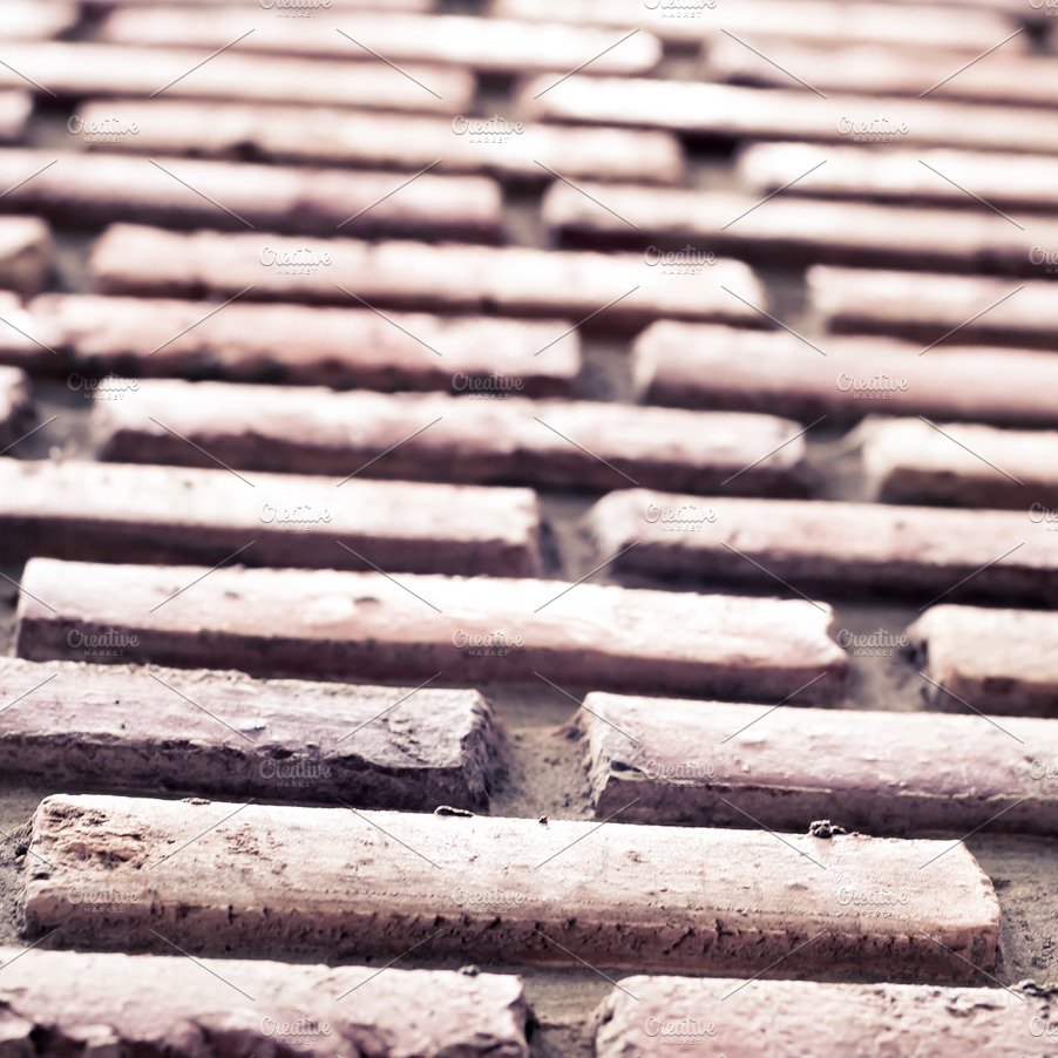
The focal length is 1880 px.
From one end to the other, the weathered brick near (494,893) is roughly 21.3 cm.
Relative to the camera, the weathered brick near (494,893) sits at a depth of 41.3 cm.
